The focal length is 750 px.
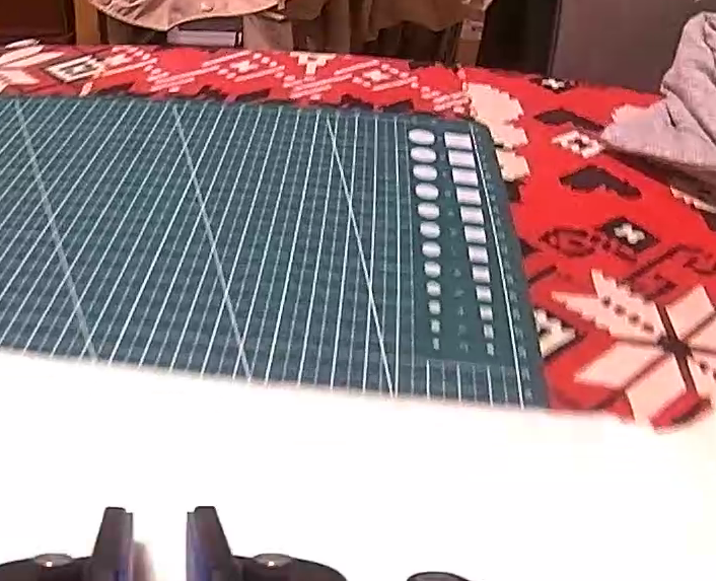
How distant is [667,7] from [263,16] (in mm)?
917

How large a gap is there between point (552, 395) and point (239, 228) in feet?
0.451

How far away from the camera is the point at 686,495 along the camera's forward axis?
0.182 meters

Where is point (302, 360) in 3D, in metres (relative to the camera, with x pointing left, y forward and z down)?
(0.018, 0.240, 0.022)

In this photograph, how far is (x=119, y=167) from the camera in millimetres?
332

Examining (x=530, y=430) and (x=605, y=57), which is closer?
(x=530, y=430)

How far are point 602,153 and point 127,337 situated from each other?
277 millimetres

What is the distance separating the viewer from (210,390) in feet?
0.671

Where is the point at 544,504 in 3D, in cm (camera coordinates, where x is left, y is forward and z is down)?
(-4.9, 18.1, 5.2)

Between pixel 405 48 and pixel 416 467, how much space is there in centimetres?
143.0

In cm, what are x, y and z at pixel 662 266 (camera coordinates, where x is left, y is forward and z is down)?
(-13.5, 31.1, -1.2)

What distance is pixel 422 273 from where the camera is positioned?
284mm

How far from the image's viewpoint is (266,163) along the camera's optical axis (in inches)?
13.55

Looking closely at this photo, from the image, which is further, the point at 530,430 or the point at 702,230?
the point at 702,230

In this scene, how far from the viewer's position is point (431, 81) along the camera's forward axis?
1.479ft

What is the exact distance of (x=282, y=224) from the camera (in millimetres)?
303

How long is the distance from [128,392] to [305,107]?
0.772ft

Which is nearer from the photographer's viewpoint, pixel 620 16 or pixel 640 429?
pixel 640 429

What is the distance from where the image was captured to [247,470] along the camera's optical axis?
0.600 ft

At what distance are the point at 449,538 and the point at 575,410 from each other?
0.277 ft

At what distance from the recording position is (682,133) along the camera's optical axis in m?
0.388

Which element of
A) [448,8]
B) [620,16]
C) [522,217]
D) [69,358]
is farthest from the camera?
[620,16]

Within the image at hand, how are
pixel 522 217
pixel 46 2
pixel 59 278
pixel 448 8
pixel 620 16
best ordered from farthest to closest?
pixel 46 2
pixel 620 16
pixel 448 8
pixel 522 217
pixel 59 278
